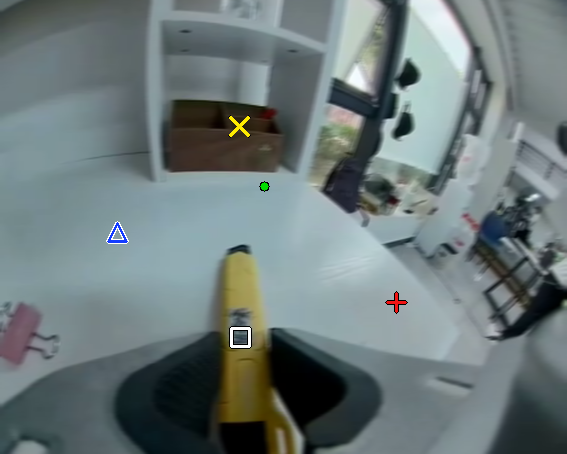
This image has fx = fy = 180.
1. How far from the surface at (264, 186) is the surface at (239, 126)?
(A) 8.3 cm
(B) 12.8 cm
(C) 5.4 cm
B
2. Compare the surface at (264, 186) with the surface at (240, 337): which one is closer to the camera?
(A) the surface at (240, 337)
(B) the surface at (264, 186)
A
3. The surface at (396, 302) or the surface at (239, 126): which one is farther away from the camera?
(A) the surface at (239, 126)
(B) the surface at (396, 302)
A
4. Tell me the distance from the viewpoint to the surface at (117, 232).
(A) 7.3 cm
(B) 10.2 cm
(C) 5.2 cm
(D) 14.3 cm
D
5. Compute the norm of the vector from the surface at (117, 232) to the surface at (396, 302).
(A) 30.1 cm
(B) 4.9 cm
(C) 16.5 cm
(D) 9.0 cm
A
